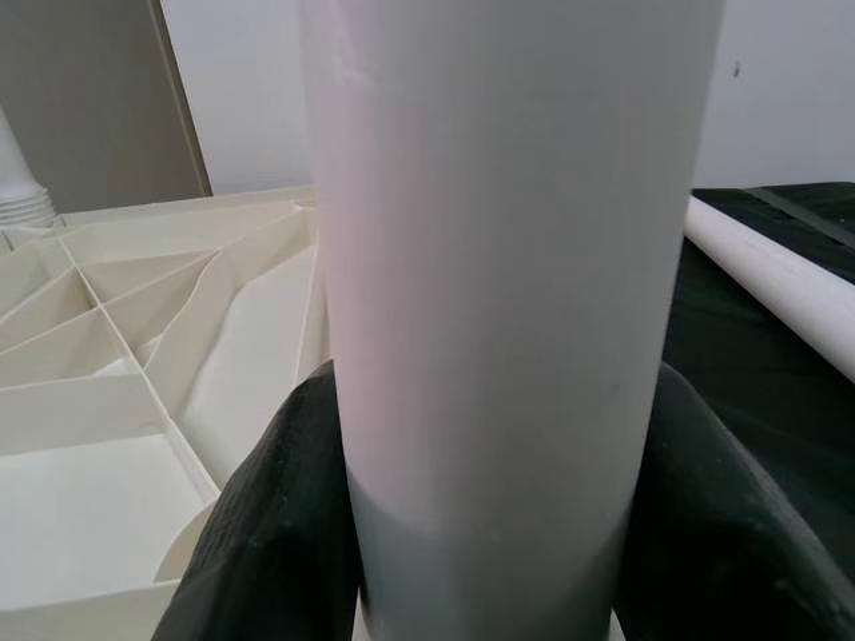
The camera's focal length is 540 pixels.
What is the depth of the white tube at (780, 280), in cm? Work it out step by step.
Actual size: about 3.2 cm
Edges: (762, 302), (801, 257)
Size in the image = sqrt((801 - 762)^2 + (302 - 257)^2) = 60 px
Depth = focal length * actual size / size in the image = 540 * 3.2 / 60 = 28.8 cm
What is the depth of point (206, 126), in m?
0.503
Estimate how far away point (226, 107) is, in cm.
49.4
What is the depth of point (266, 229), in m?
0.410
